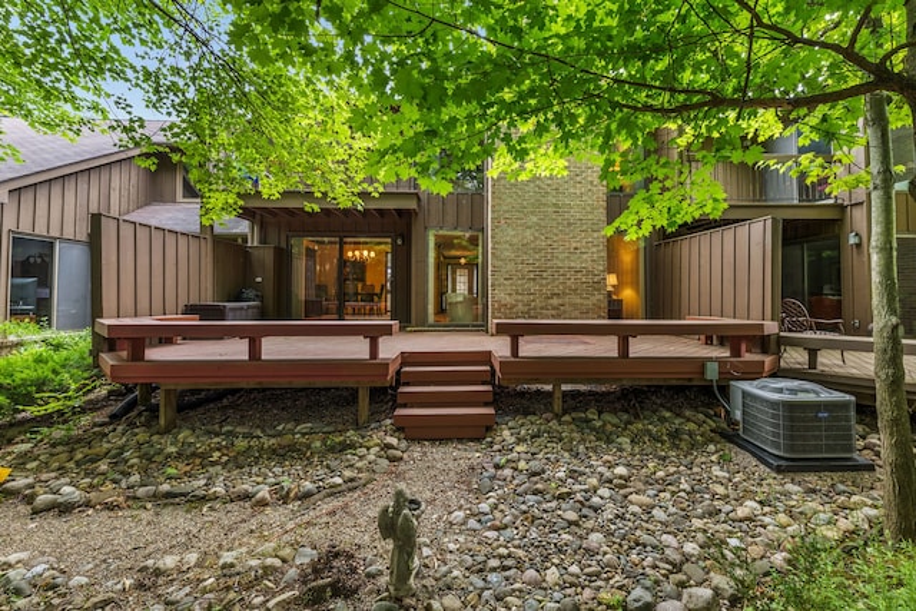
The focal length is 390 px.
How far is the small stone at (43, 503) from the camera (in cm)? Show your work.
Edges: (30, 506), (59, 499)
Actual size ~ 23.7 cm
Apparent size = sqrt((59 - 30)**2 + (506 - 499)**2) = 30 px
Depth = focal length * actual size / apparent size = 390 * 23.7 / 30 = 308.1 cm
